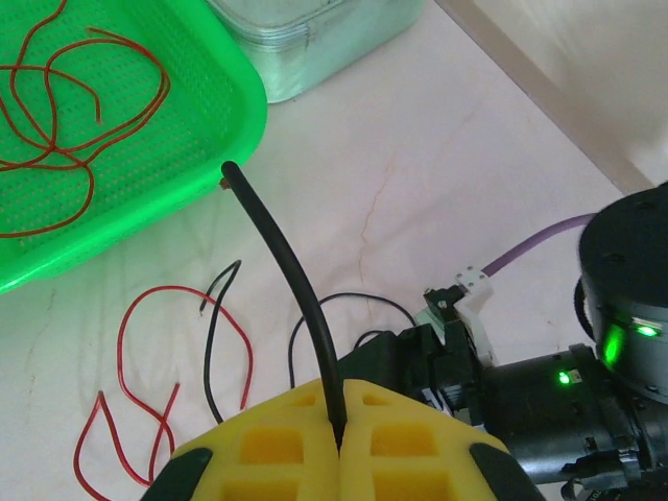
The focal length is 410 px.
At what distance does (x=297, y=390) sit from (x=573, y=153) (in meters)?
0.48

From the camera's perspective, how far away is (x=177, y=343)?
1.081 feet

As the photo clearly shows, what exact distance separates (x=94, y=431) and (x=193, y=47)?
0.31 meters

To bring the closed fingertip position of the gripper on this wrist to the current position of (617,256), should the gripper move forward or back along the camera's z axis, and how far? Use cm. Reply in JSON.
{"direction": "forward", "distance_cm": 4.7}

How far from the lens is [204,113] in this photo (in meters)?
0.38

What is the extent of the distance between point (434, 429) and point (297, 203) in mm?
328

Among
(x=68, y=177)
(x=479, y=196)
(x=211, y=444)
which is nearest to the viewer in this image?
(x=211, y=444)

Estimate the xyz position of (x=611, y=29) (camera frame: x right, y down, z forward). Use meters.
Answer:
(0.290, -0.231, 0.426)

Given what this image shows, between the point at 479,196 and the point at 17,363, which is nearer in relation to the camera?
the point at 17,363

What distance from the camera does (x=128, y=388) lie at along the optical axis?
0.31m

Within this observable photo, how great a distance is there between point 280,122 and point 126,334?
0.24 meters

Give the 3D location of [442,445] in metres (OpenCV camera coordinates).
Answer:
(0.017, 0.031, 0.065)

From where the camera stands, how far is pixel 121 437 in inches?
11.93

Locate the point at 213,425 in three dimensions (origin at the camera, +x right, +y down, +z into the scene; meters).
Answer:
(-0.094, 0.136, 0.316)

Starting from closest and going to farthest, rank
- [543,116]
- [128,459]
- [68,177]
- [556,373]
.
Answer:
[556,373] < [128,459] < [68,177] < [543,116]

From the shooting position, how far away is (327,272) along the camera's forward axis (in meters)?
0.37

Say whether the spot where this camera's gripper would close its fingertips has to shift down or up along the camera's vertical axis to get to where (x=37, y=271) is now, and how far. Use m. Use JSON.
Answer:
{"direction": "up", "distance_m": 0.022}

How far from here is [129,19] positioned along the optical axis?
40.3 centimetres

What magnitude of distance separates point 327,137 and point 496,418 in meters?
0.30

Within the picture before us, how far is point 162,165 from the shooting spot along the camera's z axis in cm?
36.9

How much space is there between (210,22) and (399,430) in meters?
0.33

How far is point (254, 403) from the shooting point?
325 millimetres

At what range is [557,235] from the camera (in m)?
0.42

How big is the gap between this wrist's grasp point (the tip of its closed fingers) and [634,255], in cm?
11.3

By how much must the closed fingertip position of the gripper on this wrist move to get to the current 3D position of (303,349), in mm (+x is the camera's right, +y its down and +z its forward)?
(-28, 48, 251)

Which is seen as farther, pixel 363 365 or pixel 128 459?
pixel 128 459

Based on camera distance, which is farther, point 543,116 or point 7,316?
point 543,116
